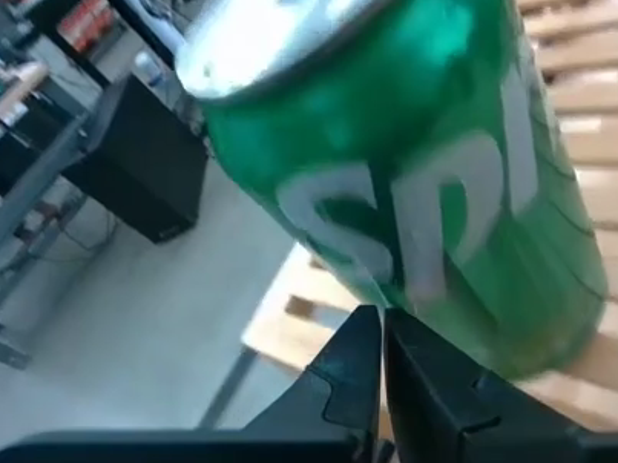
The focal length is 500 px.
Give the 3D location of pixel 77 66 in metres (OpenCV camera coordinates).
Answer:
(-1.374, -0.981, 3.038)

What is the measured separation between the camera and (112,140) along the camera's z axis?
2135 mm

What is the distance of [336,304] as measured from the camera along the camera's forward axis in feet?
0.682

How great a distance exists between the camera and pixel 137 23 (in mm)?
3140

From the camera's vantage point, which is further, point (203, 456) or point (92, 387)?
point (92, 387)

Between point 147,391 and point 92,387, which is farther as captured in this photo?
point 92,387

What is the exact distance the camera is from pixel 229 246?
2.135 meters

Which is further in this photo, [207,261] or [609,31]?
[207,261]

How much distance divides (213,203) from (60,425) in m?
1.147

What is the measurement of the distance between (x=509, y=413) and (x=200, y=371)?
72.77 inches

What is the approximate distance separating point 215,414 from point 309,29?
1.720 meters

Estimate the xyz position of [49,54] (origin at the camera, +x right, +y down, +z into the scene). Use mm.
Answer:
(-1576, -1080, 3119)

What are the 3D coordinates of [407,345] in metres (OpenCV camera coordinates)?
(0.017, 0.019, 0.083)

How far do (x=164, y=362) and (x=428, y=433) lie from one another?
2009 mm

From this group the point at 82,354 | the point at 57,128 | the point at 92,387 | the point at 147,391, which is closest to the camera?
the point at 147,391

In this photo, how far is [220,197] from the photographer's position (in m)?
2.411

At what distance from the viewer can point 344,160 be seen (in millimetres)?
79

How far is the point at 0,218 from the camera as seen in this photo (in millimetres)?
2448

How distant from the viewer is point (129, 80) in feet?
7.877

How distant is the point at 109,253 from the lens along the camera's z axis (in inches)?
107.44

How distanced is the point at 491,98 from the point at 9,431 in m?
2.719

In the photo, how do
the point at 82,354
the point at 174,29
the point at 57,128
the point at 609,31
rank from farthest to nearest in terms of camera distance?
the point at 174,29, the point at 57,128, the point at 82,354, the point at 609,31
